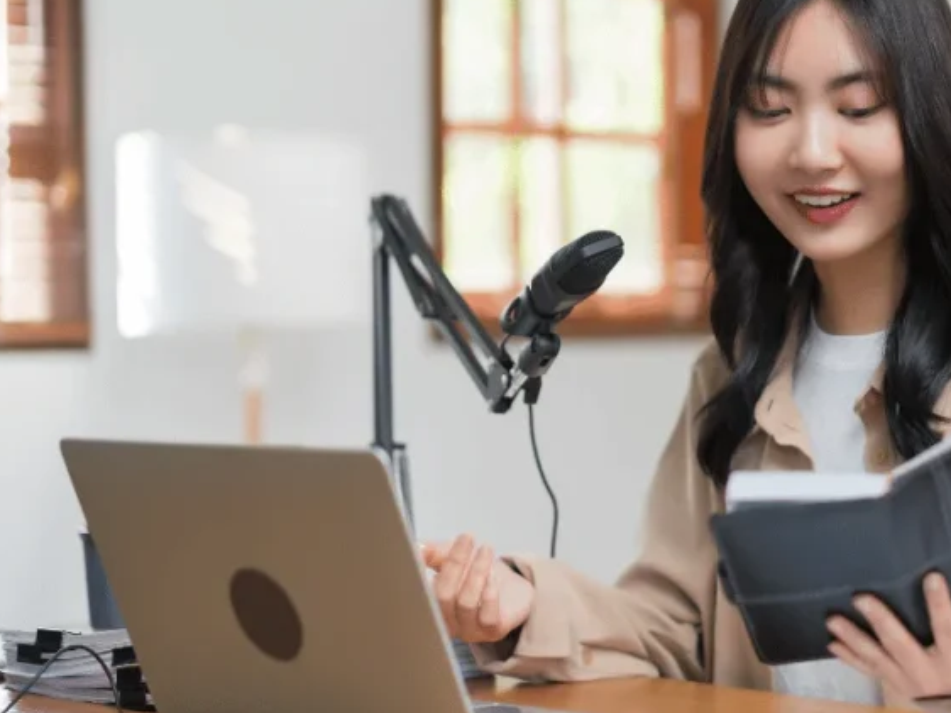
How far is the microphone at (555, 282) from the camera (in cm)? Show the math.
Edge pixels: (504, 333), (618, 235)
Physical size across the line of sight ≈ 11.7 cm
Size in pixels = sqrt((618 - 504)^2 + (333 - 235)^2) = 150 px
Focal length ≈ 2120 px
Depth = focal length * physical size / size in pixels = 2120 * 11.7 / 150 = 165.4 cm
